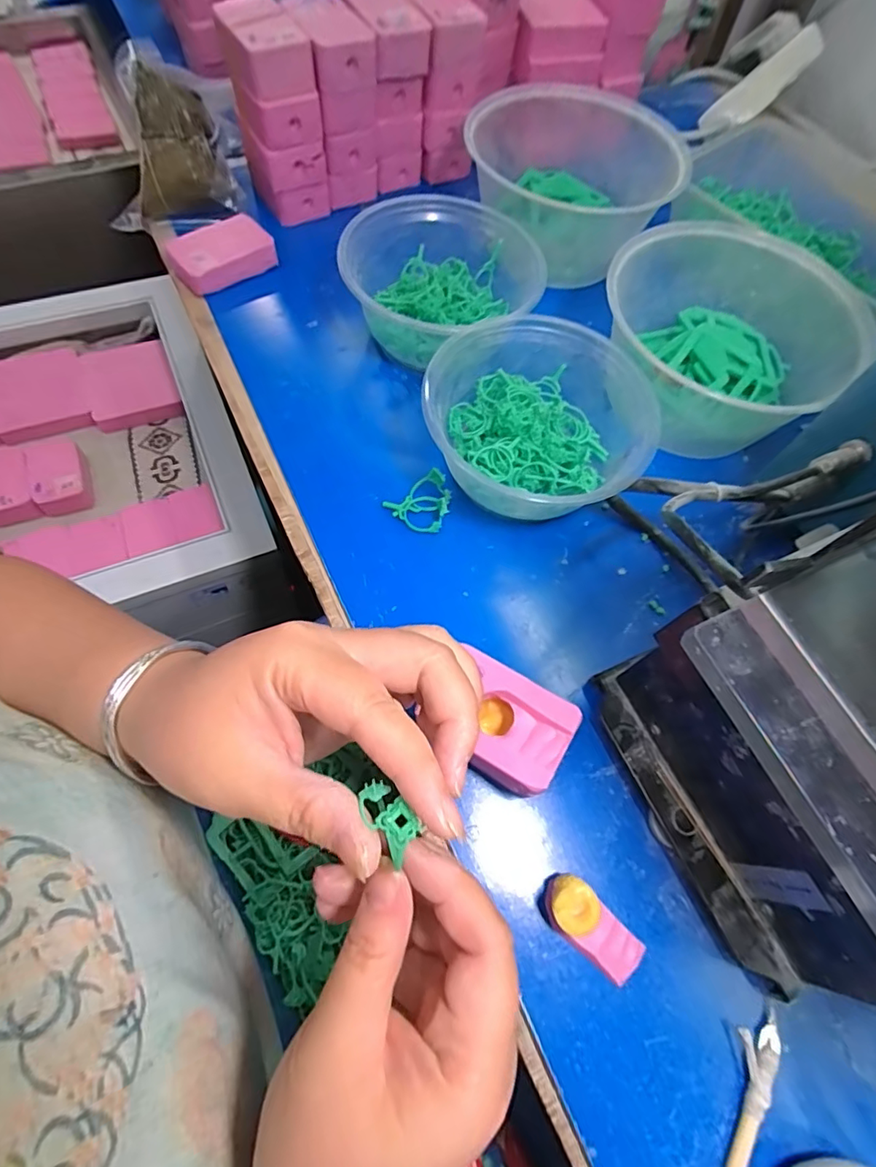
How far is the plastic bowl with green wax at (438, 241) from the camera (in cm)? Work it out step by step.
Opposite edges: (365, 324), (529, 235)
True size ≈ 13.2 cm
Apparent size = √((529 - 365)² + (324 - 235)²) = 187 px
Focal length ≈ 530 px
Distance from the camera = focal length × true size / apparent size = 530 × 13.2 / 187 = 37.4 cm
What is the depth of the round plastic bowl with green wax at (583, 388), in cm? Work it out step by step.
Opposite edges: (423, 418), (659, 418)
True size ≈ 14.8 cm
Apparent size = 659 - 423 = 236 px
Distance from the camera = focal length × true size / apparent size = 530 × 14.8 / 236 = 33.2 cm
